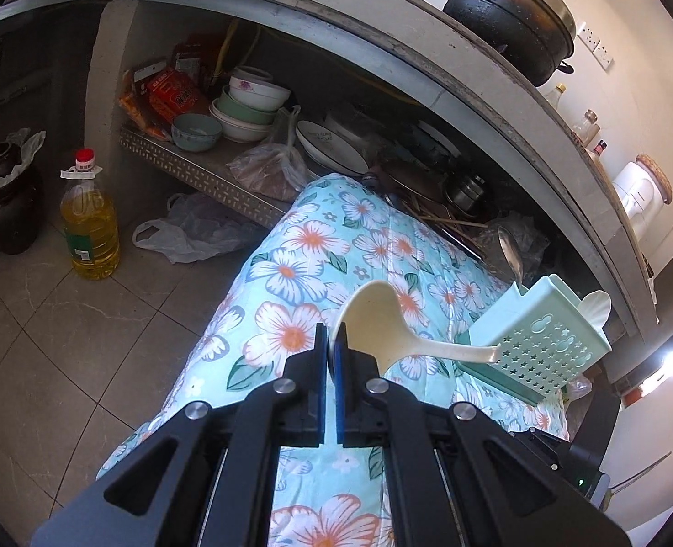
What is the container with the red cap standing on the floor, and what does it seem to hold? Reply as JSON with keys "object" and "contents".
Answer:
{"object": "plastic bottle", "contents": "yellow liquid, likely cooking oil"}
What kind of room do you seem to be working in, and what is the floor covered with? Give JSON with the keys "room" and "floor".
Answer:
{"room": "kitchen", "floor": "tiles"}
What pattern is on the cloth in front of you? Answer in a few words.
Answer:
Large flowers with green leaves
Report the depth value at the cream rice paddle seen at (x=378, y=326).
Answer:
13.9 cm
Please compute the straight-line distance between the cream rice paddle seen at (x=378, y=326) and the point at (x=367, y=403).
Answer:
6.5 cm
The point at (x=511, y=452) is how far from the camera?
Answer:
5.0 cm
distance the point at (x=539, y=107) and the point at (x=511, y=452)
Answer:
37.7 cm
